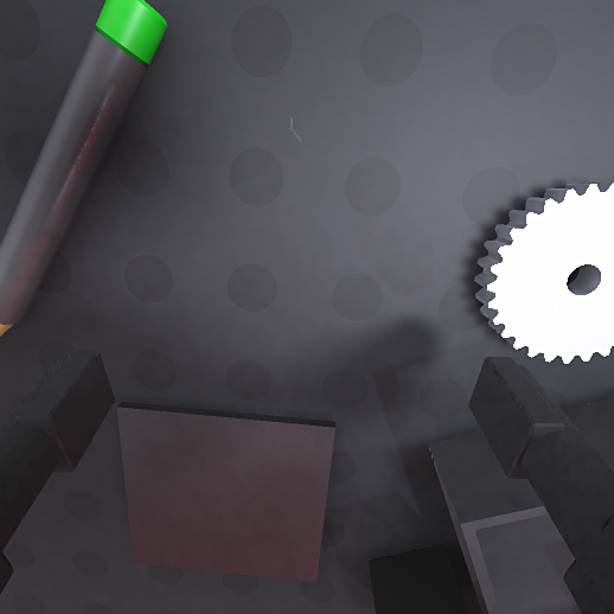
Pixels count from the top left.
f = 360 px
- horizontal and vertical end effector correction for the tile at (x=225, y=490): 0.03 metres left, then 0.08 metres down.
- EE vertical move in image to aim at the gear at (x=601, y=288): Up.
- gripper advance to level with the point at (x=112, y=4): 0.04 metres.
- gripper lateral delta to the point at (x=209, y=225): 0.03 metres left.
